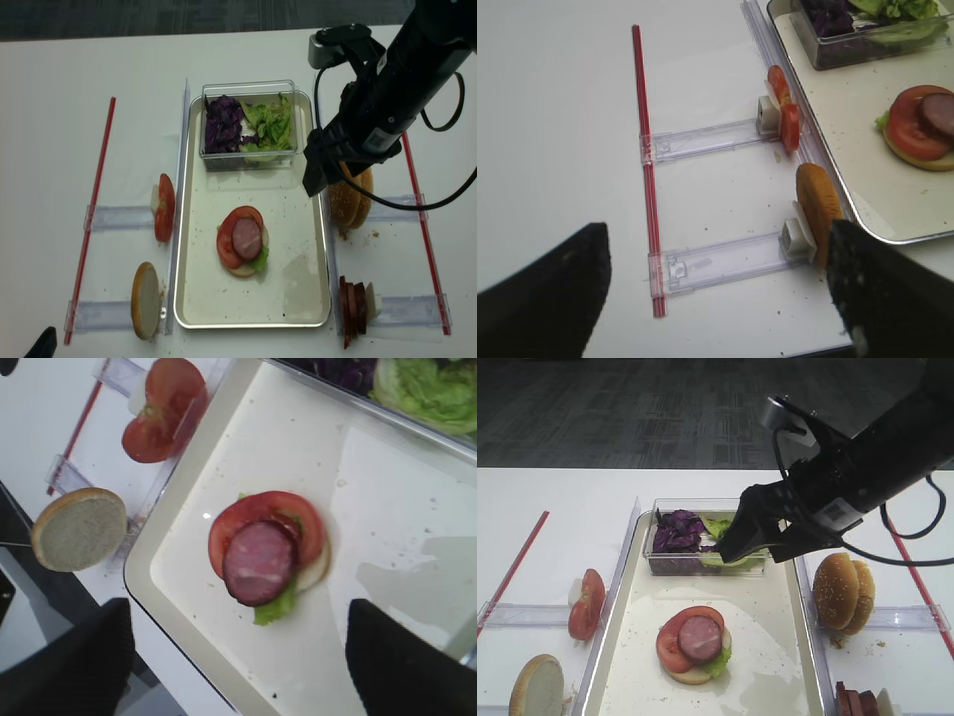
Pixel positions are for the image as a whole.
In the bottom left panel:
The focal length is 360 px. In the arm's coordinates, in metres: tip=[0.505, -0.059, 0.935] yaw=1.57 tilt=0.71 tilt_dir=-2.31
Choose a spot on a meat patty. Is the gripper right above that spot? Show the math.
Meat patty: at (259, 563)
Spot straight below the gripper: (362, 588)
Gap right in the image ≈ -0.056 m
Gap up in the image ≈ 0.017 m
Image right, in the arm's axes = (cos(yaw), sin(yaw)) = (cos(1.57), sin(1.57)) = (0.001, 1.000)
Image up, in the arm's axes = (-sin(yaw), cos(yaw)) = (-1.000, 0.001)
Move = gap right × image right + gap up × image up = -0.056 × (0.001, 1.000) + 0.017 × (-1.000, 0.001) = (-0.017, -0.056) m
New position = tip + move = (0.505, -0.059) + (-0.017, -0.056) = (0.488, -0.115) m
Length of the move = √((-0.017)² + (-0.056)²) = 0.059 m
Lined up (within 0.02 m)? 0.059 ≥ 0.02, so no
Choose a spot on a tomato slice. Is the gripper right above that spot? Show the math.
Tomato slice: at (291, 512)
Spot straight below the gripper: (362, 588)
Gap right in the image ≈ -0.041 m
Gap up in the image ≈ 0.054 m
Image right, in the arm's axes = (cos(yaw), sin(yaw)) = (cos(1.57), sin(1.57)) = (0.001, 1.000)
Image up, in the arm's axes = (-sin(yaw), cos(yaw)) = (-1.000, 0.001)
Move = gap right × image right + gap up × image up = -0.041 × (0.001, 1.000) + 0.054 × (-1.000, 0.001) = (-0.054, -0.041) m
New position = tip + move = (0.505, -0.059) + (-0.054, -0.041) = (0.451, -0.100) m
Length of the move = √((-0.054)² + (-0.041)²) = 0.068 m
Lined up (within 0.02 m)? 0.068 ≥ 0.02, so no
